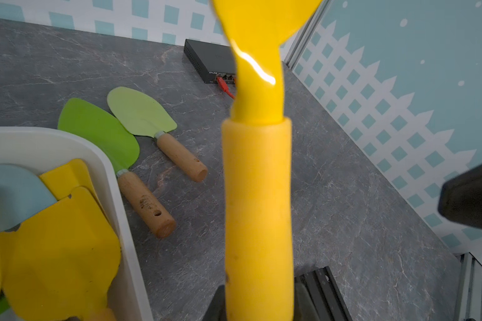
What's the span of the wooden handle at (158, 219) along its longest direction?
A: 2.1 cm
B: 3.4 cm
C: 5.3 cm
D: 8.4 cm
D
how far between the yellow shovel at (250, 167) and the wooden handle at (158, 219)
A: 10.3 cm
B: 32.3 cm
C: 57.3 cm
D: 18.2 cm
D
Need the closer of the yellow shovel at (250, 167) and the wooden handle at (158, 219) to the camera.
A: the wooden handle
B: the yellow shovel
B
